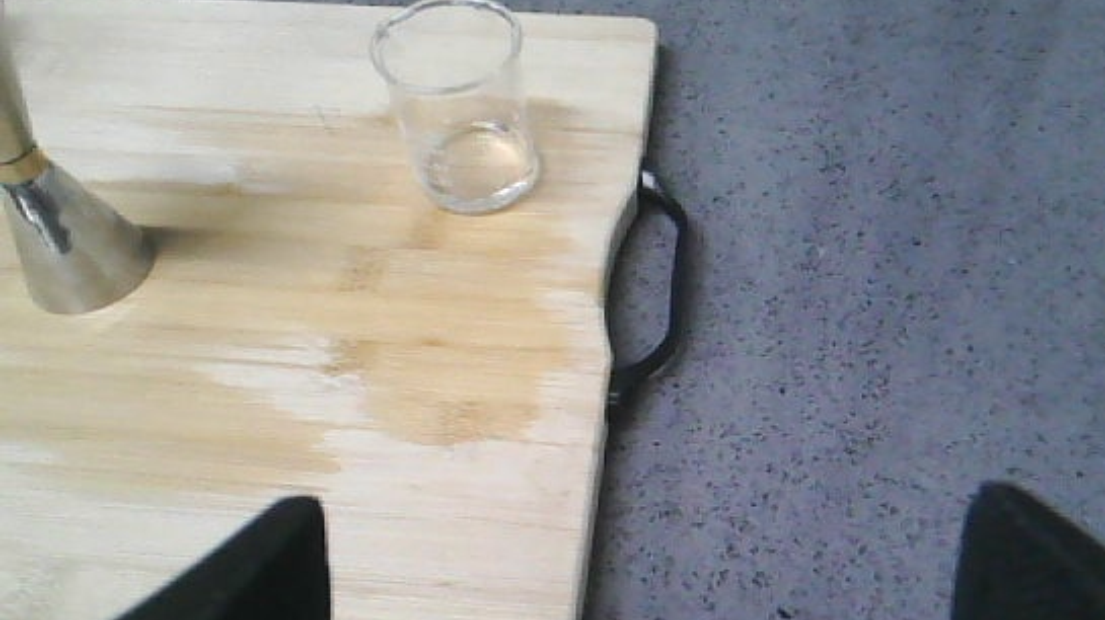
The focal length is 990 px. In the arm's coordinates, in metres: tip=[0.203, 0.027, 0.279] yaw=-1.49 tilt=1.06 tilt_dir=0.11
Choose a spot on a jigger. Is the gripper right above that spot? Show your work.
Jigger: at (84, 256)
Spot straight below the gripper: below the image
Offset right in the image ≈ -0.190 m
Offset up in the image ≈ 0.171 m
Image right, in the arm's axes = (cos(yaw), sin(yaw)) = (cos(-1.49), sin(-1.49)) = (0.081, -0.997)
Image up, in the arm's axes = (-sin(yaw), cos(yaw)) = (0.997, 0.081)
Move = offset right × image right + offset up × image up = -0.190 × (0.081, -0.997) + 0.171 × (0.997, 0.081) = (0.155, 0.203) m
Target = tip + move = (0.203, 0.027) + (0.155, 0.203) = (0.358, 0.230) m
Distance to move = √(0.155² + 0.203²) = 0.255 m
Lined up (within 0.02 m)? 0.255 ≥ 0.02, so no
